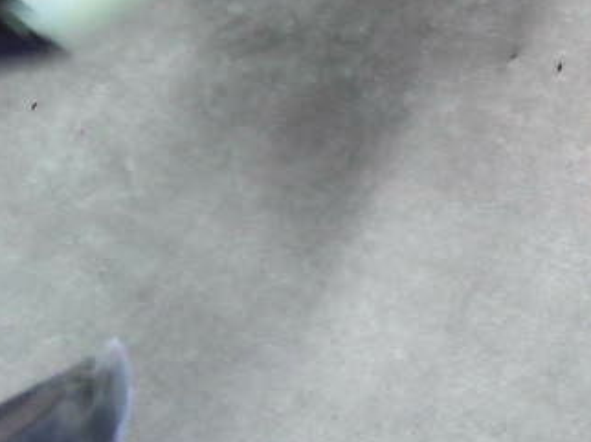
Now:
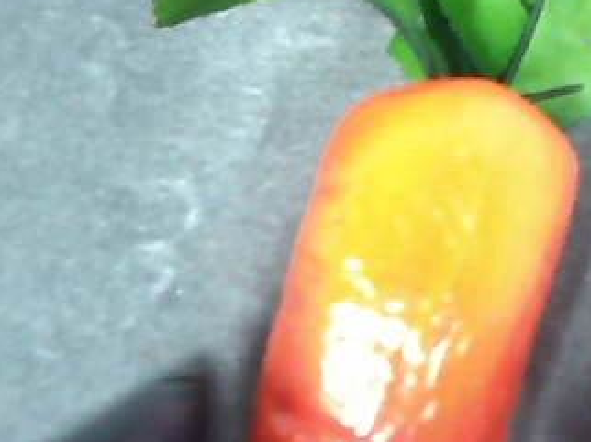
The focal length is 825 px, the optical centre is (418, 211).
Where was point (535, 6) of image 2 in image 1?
out of view
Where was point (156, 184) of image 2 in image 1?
out of view
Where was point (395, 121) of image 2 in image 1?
out of view
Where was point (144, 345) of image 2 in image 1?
out of view
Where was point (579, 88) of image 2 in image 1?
out of view
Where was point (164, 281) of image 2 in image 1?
out of view
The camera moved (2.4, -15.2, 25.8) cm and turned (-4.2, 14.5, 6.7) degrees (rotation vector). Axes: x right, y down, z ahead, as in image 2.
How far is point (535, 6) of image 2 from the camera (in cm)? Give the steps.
In image 1: out of view, so can't triangulate
Estimated depth ≈ 13.0 cm
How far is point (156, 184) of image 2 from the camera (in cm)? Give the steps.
In image 1: out of view, so can't triangulate
Estimated depth ≈ 15.5 cm
